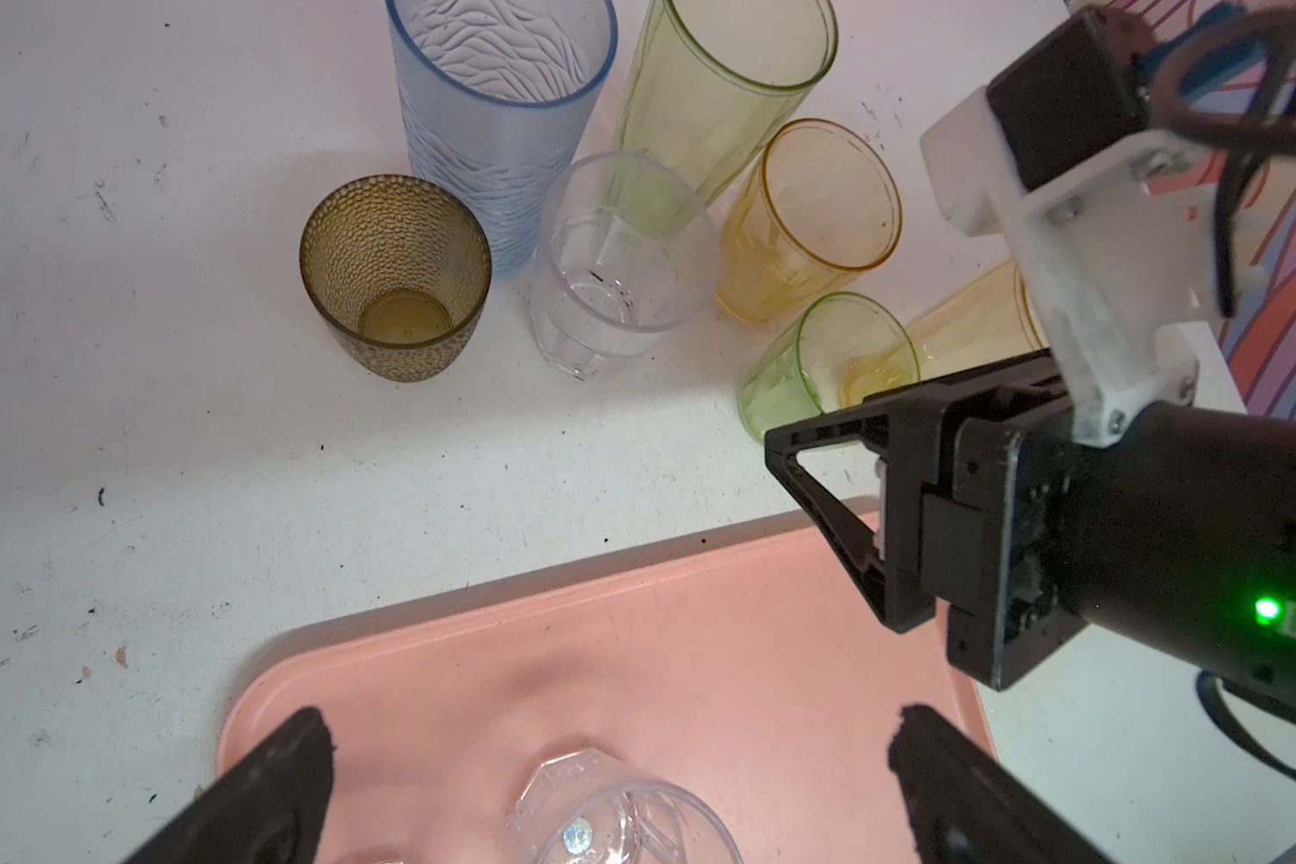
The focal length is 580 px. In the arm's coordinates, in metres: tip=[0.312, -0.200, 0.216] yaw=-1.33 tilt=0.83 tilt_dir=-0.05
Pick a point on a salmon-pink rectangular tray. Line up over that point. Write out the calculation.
Salmon-pink rectangular tray: pixel (720, 663)
Going straight down, the gripper lands at: (481, 667)
Offset right in the image ≈ 0.125 m
Offset up in the image ≈ -0.002 m
Image right, in the arm's axes = (cos(yaw), sin(yaw)) = (cos(-1.33), sin(-1.33)) = (0.238, -0.971)
Image up, in the arm's axes = (-sin(yaw), cos(yaw)) = (0.971, 0.238)
Move = offset right · image right + offset up · image up = 0.125 · (0.238, -0.971) + (-0.002) · (0.971, 0.238) = (0.028, -0.122) m
Goal = tip + move = (0.312, -0.200) + (0.028, -0.122) = (0.340, -0.322) m
Distance to move = √(0.028² + (-0.122)²) = 0.125 m
Lined up already (within 0.02 m)? 0.125 ≥ 0.02, so no
